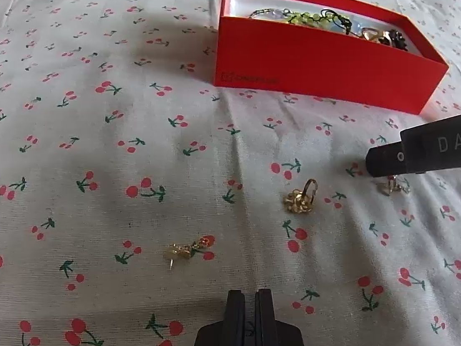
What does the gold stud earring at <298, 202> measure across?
0.014 m.
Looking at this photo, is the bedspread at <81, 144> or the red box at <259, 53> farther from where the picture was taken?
The red box.
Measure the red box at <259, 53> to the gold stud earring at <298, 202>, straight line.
0.108 m.
